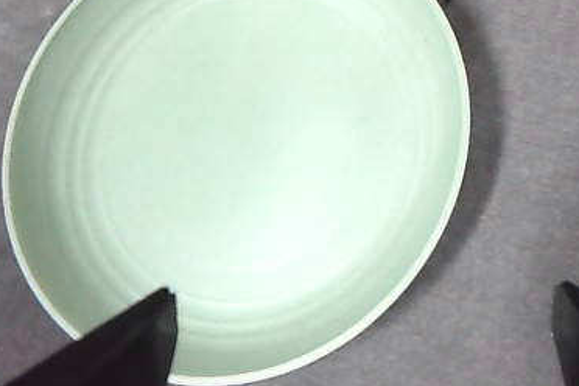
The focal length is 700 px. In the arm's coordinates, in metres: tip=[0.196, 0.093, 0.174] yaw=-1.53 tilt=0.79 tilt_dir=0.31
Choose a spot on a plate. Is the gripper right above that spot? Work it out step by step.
Plate: at (245, 143)
Where the gripper would land: (471, 370)
Gap right in the image ~ -0.092 m
Gap up in the image ~ 0.095 m
Image right, in the arm's axes = (cos(yaw), sin(yaw)) = (cos(-1.53), sin(-1.53)) = (0.041, -0.999)
Image up, in the arm's axes = (-sin(yaw), cos(yaw)) = (0.999, 0.041)
Move = gap right * image right + gap up * image up = -0.092 * (0.041, -0.999) + 0.095 * (0.999, 0.041) = (0.091, 0.096) m
Goal = tip + move = (0.196, 0.093) + (0.091, 0.096) = (0.287, 0.189) m
Distance to move = sqrt(0.091**2 + 0.096**2) = 0.132 m
Lined up (within 0.02 m)? 0.132 >= 0.02, so no
